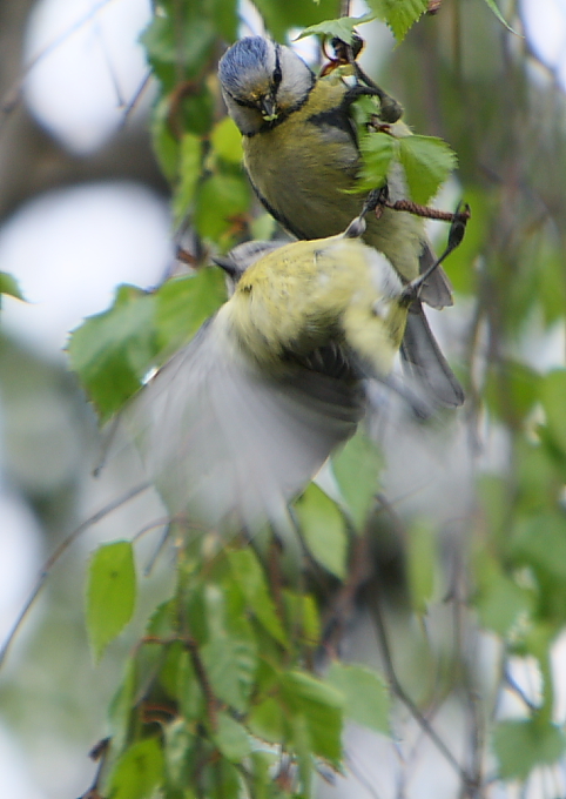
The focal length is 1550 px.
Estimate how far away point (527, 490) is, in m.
0.522
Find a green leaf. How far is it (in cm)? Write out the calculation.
Pixel: (115, 350)
Endpoints: (100, 418), (136, 288)
Apparent size = sqrt((136 - 100)^2 + (418 - 288)^2) = 135 px
Physical size: about 3.7 cm
Distance = focal length * physical size / apparent size = 1550 * 3.7 / 135 = 42.5 cm
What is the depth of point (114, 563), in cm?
42.3
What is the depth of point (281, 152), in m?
0.483
